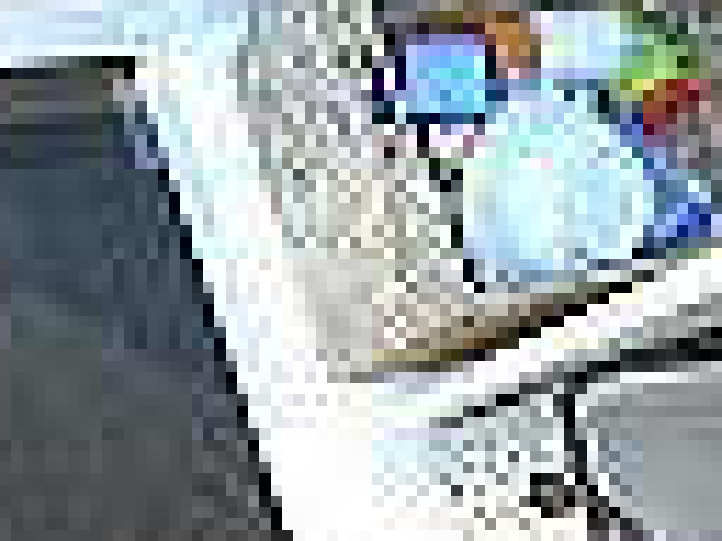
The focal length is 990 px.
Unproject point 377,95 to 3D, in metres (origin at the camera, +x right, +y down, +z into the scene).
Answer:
(0.010, -0.129, 0.753)

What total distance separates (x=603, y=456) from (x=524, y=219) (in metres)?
0.203

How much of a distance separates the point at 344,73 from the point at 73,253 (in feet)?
0.979

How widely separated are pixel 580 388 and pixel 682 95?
397mm

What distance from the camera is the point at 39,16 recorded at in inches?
31.00

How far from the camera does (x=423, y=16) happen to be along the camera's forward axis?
3.015 ft

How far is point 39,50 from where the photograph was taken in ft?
2.719

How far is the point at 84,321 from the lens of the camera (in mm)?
848

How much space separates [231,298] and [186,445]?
0.137 metres

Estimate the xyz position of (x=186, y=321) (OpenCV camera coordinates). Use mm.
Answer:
(-161, 46, 890)

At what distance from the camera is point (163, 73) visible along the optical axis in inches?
35.35

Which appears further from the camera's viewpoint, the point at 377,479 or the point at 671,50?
the point at 671,50

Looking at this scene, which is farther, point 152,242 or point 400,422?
point 152,242

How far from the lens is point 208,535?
2.719ft

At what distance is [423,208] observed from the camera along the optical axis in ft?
2.293

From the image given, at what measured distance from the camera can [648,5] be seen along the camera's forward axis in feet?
3.433

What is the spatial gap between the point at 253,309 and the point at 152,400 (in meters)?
0.121

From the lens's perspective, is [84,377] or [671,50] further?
[671,50]

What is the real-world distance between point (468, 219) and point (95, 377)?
1.138 ft

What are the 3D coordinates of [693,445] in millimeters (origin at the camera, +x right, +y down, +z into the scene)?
(269, 145, 849)

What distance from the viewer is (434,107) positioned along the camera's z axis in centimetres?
87.4
